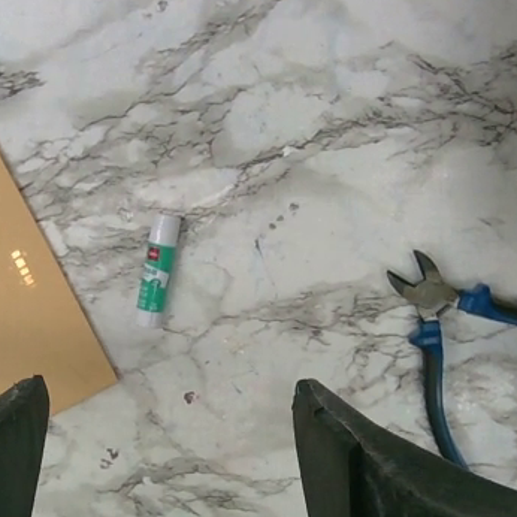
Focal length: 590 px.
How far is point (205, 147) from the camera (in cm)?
40.8
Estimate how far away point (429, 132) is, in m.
0.369
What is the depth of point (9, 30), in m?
0.436
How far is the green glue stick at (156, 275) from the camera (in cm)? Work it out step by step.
Real span ≈ 8.2 cm
Edge pixels: (147, 327), (167, 215)
Span in the image = √((167 − 147)² + (327 − 215)²) = 114 px
Distance = focal length × real span ÷ span in the image = 590 × 8.2 ÷ 114 = 42.4 cm
